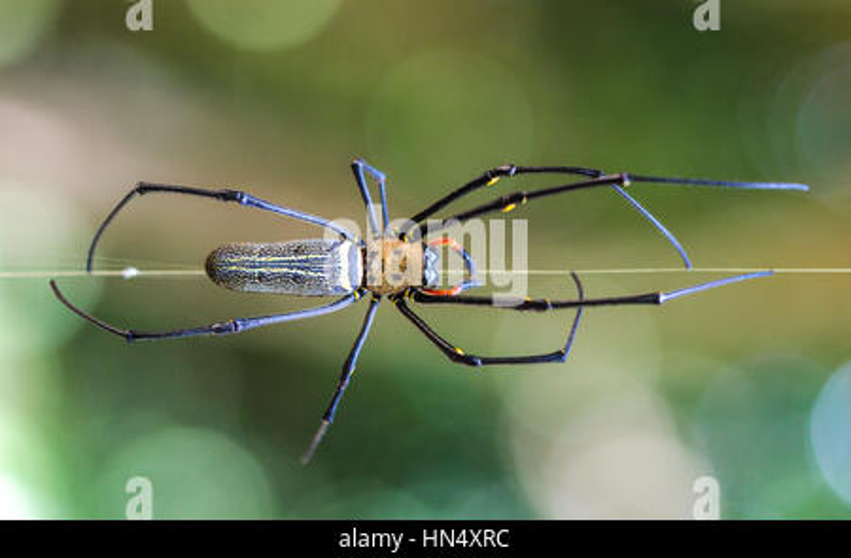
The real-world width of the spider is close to 5.8 cm.
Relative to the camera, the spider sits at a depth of 12.8 cm.
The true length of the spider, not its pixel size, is 15.0 cm.
